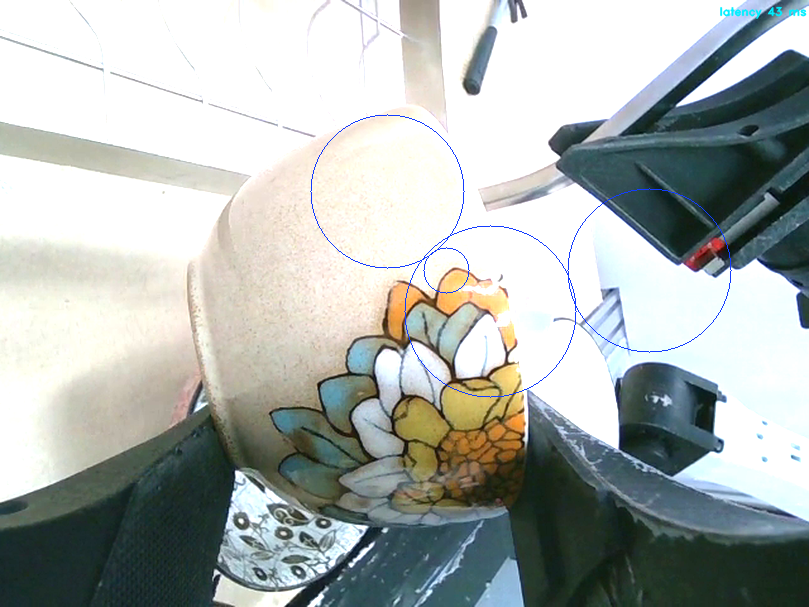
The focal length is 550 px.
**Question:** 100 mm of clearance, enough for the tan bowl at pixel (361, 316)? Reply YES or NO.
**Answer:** YES

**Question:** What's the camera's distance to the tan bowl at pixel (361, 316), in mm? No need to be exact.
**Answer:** 102 mm

